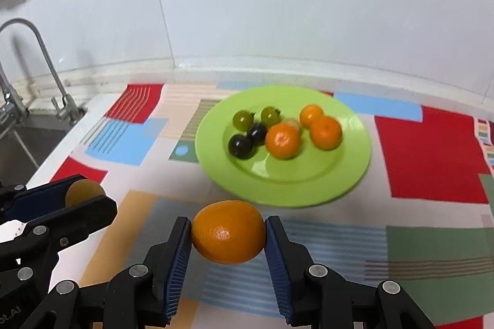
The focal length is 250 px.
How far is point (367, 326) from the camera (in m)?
0.058
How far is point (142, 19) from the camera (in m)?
0.368
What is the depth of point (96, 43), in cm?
42.2
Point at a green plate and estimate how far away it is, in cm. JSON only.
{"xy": [313, 177], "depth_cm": 26.2}
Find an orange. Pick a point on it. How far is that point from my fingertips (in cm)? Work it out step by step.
Where the fingertips would meet: pixel (229, 224), depth ~ 12.9 cm
Orange: pixel (229, 233), depth ~ 10.1 cm
Ahead = object depth - fingertip depth = 10.1 - 12.9 = -2.8 cm
Right of the fingertips ~ 0.0 cm
Down from the fingertips ~ -0.4 cm
Total distance = sqrt(ahead**2 + right**2 + down**2) = sqrt((-2.8)**2 + 0.0**2 + (-0.4)**2) = 2.8 cm
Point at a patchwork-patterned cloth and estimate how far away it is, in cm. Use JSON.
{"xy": [436, 220], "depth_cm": 20.2}
